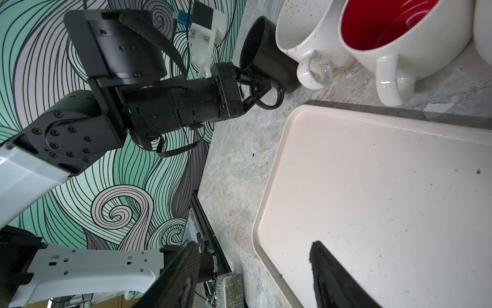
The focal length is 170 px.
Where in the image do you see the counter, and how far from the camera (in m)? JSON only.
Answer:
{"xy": [234, 159], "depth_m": 0.479}

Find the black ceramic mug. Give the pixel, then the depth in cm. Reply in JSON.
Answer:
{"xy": [265, 63], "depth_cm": 26.1}

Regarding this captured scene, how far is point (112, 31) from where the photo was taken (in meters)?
0.155

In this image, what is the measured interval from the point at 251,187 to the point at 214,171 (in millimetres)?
222

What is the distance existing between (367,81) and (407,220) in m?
0.156

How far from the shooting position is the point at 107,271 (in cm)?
30.1

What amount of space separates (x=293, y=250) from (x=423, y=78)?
262mm

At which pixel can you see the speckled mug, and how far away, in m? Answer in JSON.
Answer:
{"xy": [306, 40], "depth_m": 0.191}

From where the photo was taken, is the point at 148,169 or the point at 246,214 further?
the point at 148,169

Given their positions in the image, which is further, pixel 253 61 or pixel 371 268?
pixel 253 61

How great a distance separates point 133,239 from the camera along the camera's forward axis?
64.8 centimetres

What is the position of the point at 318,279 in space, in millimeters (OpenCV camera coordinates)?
(31, 57, 82)

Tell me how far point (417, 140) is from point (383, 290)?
0.477ft

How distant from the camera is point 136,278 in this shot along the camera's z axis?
324 millimetres

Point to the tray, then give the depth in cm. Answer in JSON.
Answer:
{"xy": [373, 187], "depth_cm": 19.8}

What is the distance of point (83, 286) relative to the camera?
28.4 cm

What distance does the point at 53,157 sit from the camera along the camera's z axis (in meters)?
0.177

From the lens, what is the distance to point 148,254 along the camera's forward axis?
0.361 m

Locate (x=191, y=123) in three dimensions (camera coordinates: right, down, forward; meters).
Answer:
(-0.083, -0.035, 0.235)

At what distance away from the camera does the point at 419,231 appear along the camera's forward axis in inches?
6.38

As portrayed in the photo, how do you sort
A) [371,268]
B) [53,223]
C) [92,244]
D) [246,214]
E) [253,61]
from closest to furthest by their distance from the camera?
[371,268], [253,61], [246,214], [53,223], [92,244]
